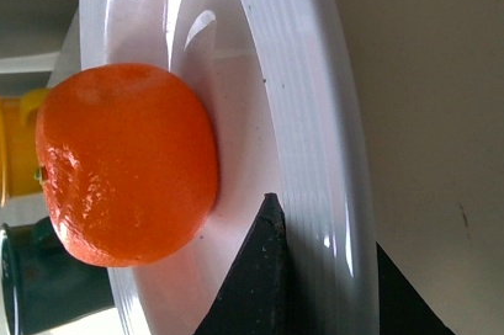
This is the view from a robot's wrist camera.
Q: need width of the round bright orange mandarin
(in cm) Format: JSON
A: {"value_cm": 5.4}
